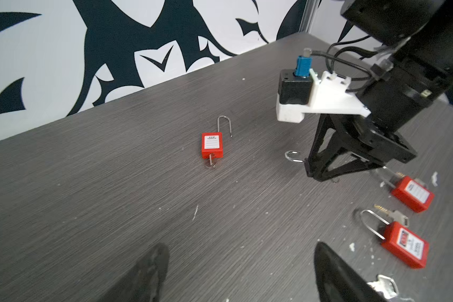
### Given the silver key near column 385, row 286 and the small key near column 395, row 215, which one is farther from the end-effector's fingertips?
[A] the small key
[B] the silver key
A

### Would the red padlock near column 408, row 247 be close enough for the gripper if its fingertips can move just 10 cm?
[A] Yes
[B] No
B

